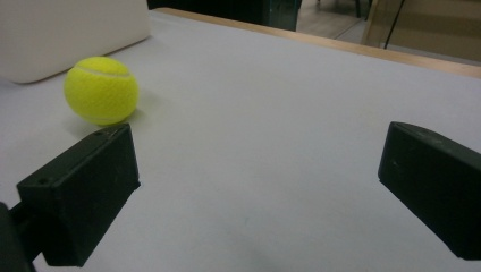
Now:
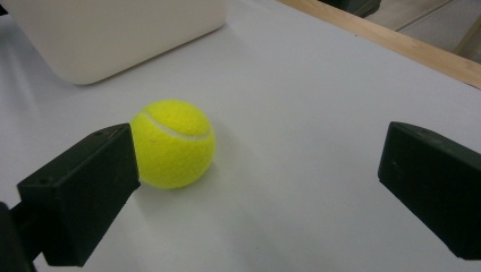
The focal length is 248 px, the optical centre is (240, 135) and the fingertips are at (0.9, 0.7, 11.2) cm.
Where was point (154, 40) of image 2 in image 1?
[89, 44]
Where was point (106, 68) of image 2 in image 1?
[46, 67]
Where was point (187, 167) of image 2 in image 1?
[115, 97]
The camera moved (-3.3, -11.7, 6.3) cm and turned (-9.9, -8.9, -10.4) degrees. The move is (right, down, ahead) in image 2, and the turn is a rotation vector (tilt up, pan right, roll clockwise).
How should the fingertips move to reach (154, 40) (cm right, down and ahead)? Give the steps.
Match in image 1: (89, 44)
Lens distortion: small
Without the rotation = (89, 44) rotated by (9.9, 8.9, 10.4) degrees = (149, -23)
Disparity in y = -23 - 40 = -63 px
Pixels from centre = -23 - 135 = -158 px
Depth = (focal length · move down - pixels from centre · move ahead) / disparity = (248 · (-11.7) - (-158) · 6.3) / (-63) = (-2901.6 - (-995.4)) / (-63) = -1906.2 / (-63) = 30.3 cm
Right of the camera ≈ -10.5 cm
Down from the camera ≈ -11.8 cm
Offset = (right, down, depth) - fingertips = (-10.5, -11.8, 30.3) - (0.9, 0.7, 11.2) = (-11.4, -12.5, 19.1) cm
Between the fingers? no
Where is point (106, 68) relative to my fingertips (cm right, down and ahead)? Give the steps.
Match in image 1: (46, 67)
Lens distortion: small
Without the rotation = (46, 67) rotated by (9.9, 8.9, 10.4) degrees = (109, -3)
Disparity in y = -3 - 68 = -71 px
Pixels from centre = -3 - 135 = -138 px
Depth = (focal length · move down - pixels from centre · move ahead) / disparity = (248 · (-11.7) - (-138) · 6.3) / (-71) = (-2901.6 - (-869.4)) / (-71) = -2032.2 / (-71) = 28.6 cm
Right of the camera ≈ -15.6 cm
Down from the camera ≈ -7.8 cm
Offset = (right, down, depth) - fingertips = (-15.6, -7.8, 28.6) - (0.9, 0.7, 11.2) = (-16.5, -8.5, 17.4) cm
Between the fingers? no
